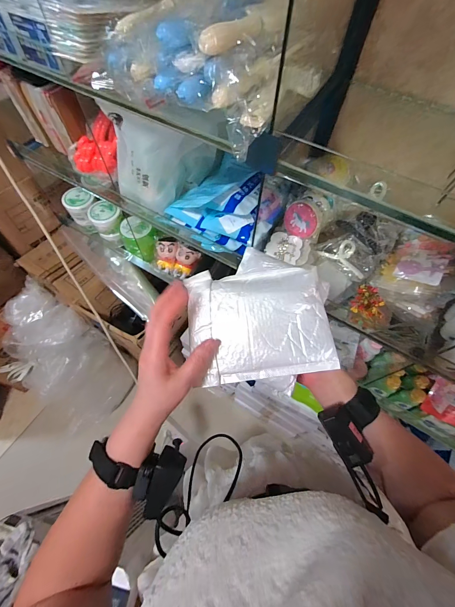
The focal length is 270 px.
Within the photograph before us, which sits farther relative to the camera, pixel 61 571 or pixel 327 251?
pixel 327 251

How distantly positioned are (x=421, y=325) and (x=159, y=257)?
669mm

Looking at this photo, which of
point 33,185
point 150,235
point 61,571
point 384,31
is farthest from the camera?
point 33,185

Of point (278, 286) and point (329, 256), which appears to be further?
point (329, 256)

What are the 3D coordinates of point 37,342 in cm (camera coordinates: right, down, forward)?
(-71.1, 14.5, 102.9)

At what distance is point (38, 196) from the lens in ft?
3.115

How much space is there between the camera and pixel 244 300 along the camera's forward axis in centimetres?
32.8

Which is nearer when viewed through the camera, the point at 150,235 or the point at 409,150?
the point at 409,150

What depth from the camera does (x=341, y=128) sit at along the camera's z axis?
0.493 metres

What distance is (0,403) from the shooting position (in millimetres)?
1278

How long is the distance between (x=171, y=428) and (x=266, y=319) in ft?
2.855

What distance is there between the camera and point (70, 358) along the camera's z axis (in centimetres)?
103.4

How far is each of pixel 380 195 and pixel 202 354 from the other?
0.469 metres

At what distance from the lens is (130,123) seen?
46.2cm

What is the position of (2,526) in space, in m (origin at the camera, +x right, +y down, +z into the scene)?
(-0.383, 0.380, 0.468)

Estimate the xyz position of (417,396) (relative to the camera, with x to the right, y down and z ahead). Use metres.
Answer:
(0.417, 0.205, 0.605)

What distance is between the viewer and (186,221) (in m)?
0.579

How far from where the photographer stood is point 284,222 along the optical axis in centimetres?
56.6

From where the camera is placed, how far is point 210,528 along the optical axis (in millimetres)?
237

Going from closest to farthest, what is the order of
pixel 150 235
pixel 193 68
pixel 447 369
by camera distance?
1. pixel 193 68
2. pixel 447 369
3. pixel 150 235

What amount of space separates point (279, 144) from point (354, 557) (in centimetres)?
38.0

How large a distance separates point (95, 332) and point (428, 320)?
3.695 feet

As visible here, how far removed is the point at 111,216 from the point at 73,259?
1.055 ft
